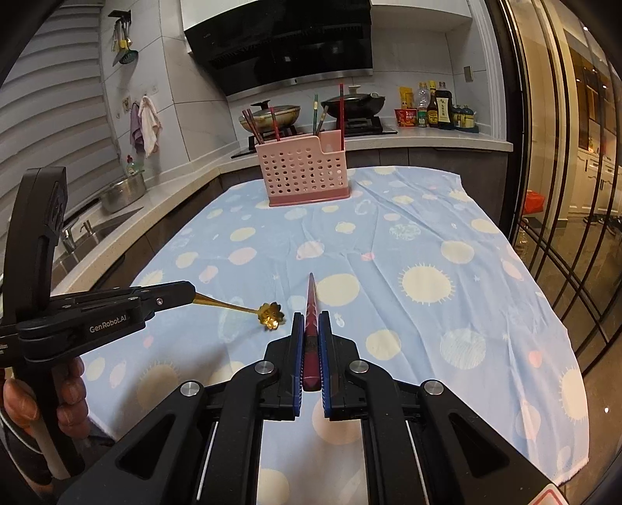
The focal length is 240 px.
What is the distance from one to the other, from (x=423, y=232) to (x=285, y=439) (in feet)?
1.107

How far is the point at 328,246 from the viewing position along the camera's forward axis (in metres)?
0.364

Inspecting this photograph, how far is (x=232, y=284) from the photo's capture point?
1.068 feet

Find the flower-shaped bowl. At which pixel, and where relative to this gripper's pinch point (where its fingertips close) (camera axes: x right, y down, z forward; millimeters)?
(271, 317), offset (-45, 24, 125)

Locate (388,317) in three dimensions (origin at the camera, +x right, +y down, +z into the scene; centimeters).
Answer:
(7.8, 5.9, 23.6)

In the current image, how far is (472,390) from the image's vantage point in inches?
5.89

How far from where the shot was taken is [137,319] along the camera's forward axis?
10.5 cm

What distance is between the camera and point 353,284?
288 mm

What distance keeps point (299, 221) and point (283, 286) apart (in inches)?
7.03

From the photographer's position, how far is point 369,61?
96.5cm

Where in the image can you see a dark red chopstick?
(311, 307)

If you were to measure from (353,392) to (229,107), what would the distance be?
5.518 feet

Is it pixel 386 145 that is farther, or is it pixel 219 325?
pixel 386 145

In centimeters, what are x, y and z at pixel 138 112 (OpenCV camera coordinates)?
(-80.4, -68.9, 73.8)

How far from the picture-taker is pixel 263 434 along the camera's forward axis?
0.156 m

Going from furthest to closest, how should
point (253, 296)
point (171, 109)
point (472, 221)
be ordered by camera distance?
point (171, 109)
point (472, 221)
point (253, 296)

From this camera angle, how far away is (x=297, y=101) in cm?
123.5

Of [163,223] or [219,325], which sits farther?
[163,223]

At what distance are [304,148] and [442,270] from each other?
349mm

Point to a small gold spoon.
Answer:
[249,310]
